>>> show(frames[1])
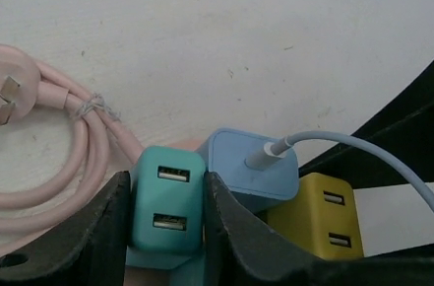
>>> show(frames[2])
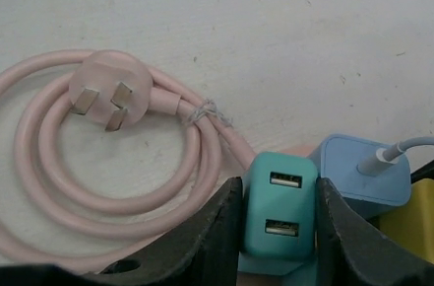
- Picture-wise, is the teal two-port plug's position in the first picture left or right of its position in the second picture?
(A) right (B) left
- (B) left
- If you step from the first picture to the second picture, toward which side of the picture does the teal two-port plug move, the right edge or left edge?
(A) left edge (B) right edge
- (B) right edge
